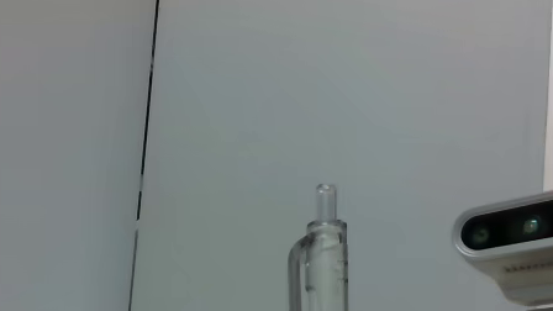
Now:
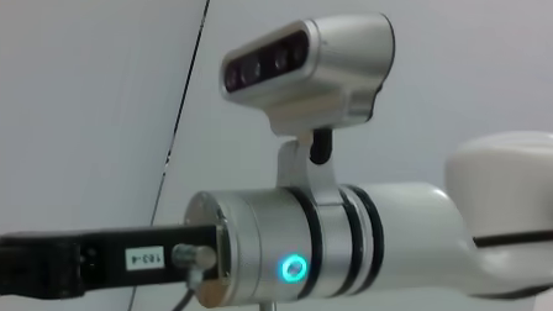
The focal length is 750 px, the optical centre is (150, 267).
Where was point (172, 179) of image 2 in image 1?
[146, 248]
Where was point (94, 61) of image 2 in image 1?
[45, 147]
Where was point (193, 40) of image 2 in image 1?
[145, 105]
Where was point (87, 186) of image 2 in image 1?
[58, 274]
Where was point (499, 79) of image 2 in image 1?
[461, 102]
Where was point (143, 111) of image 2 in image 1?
[106, 186]
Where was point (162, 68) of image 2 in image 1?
[118, 140]
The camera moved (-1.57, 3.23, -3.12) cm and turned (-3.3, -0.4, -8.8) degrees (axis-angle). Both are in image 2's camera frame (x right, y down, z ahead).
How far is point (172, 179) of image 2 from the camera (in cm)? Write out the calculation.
Match in image 1: (146, 248)
Lens distortion: small
With the camera's turn undone = (146, 248) rotated by (3.3, 0.4, 8.8) degrees = (157, 205)
Parallax in y = 205 − 179 = 26 px
Pixels from centre = 205 − 267 = -62 px
Depth = (focal length × move down − pixels from centre × move ahead) ÷ parallax = (750 × 3.23 − (-62) × (-3.12)) ÷ 26 = (2422.5 − 193.44) ÷ 26 = 2229.06 ÷ 26 = 85.7 cm
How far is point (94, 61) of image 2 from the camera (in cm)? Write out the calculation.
Match in image 1: (45, 147)
Lens distortion: small
With the camera's turn undone = (45, 147) rotated by (3.3, 0.4, 8.8) degrees = (72, 88)
Parallax in y = 88 − 61 = 27 px
Pixels from centre = 88 − 267 = -179 px
Depth = (focal length × move down − pixels from centre × move ahead) ÷ parallax = (750 × 3.23 − (-179) × (-3.12)) ÷ 27 = (2422.5 − 558.48) ÷ 27 = 1864.02 ÷ 27 = 69.0 cm
